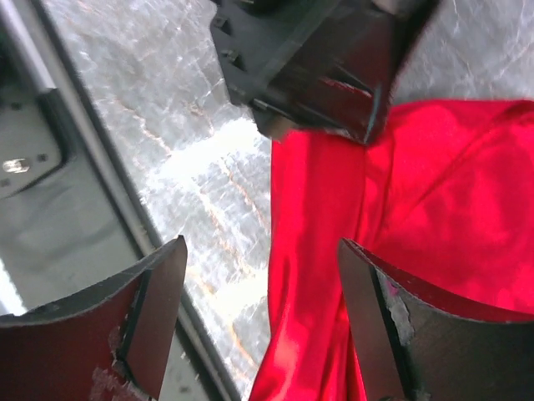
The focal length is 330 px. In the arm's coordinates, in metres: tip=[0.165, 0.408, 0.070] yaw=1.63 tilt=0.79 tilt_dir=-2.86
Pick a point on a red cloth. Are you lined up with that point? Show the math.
Red cloth: pixel (436, 200)
Where the gripper would land, going straight down: (277, 230)
Offset right in the picture ≈ 0.088 m
Offset up in the picture ≈ 0.018 m
Picture right, in the arm's axes = (cos(yaw), sin(yaw)) = (cos(1.63), sin(1.63)) = (-0.059, 0.998)
Picture up, in the arm's axes = (-sin(yaw), cos(yaw)) = (-0.998, -0.059)
Move = offset right × picture right + offset up × picture up = 0.088 × (-0.059, 0.998) + 0.018 × (-0.998, -0.059) = (-0.023, 0.087) m
New position = tip + move = (0.165, 0.408) + (-0.023, 0.087) = (0.142, 0.495) m
Length of the move = √((-0.023)² + 0.087²) = 0.090 m
Lined up (within 0.02 m)? 0.090 ≥ 0.02, so no
